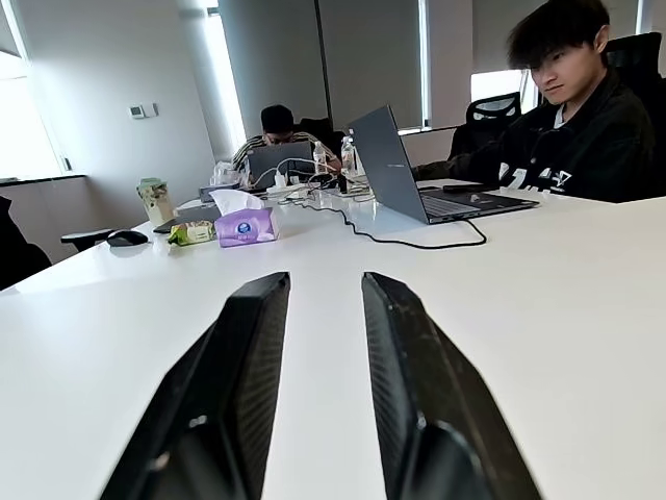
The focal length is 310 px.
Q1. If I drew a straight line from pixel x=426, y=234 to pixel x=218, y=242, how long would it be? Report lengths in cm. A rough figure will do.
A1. 49 cm

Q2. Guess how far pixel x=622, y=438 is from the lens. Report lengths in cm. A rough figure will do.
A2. 19 cm

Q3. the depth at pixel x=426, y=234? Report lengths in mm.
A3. 607 mm

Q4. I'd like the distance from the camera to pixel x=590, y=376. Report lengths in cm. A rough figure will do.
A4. 23 cm

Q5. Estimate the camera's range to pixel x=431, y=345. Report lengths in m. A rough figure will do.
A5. 0.06 m

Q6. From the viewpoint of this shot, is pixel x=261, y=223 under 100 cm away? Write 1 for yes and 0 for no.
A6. 1

